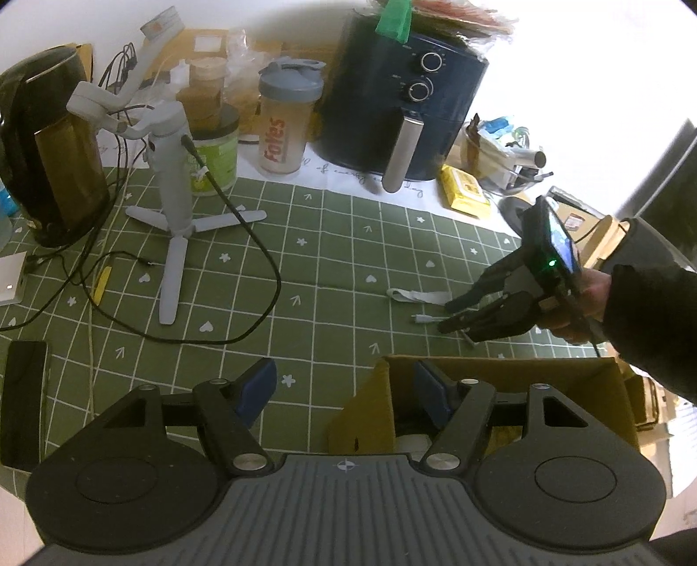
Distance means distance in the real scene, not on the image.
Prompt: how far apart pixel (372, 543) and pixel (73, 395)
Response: Close to 37.1 cm.

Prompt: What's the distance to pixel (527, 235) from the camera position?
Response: Roughly 27.4 cm.

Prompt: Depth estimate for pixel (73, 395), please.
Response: I'd say 24.1 cm.

